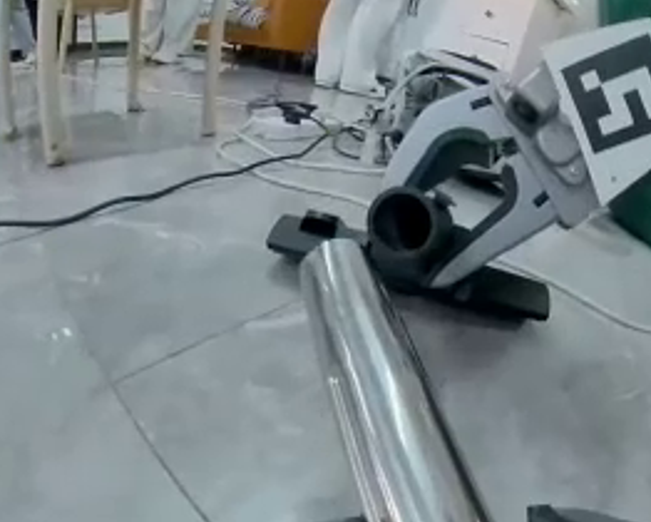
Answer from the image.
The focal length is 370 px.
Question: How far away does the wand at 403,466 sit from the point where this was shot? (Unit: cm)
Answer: 8.5 centimeters

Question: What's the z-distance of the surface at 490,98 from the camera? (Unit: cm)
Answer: 21.9 centimeters

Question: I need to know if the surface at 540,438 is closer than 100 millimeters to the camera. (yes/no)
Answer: no

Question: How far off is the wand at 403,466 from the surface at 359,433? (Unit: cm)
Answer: 1.6 centimeters

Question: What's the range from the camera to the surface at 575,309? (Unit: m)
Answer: 0.370 meters

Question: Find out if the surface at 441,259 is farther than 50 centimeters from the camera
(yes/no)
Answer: no

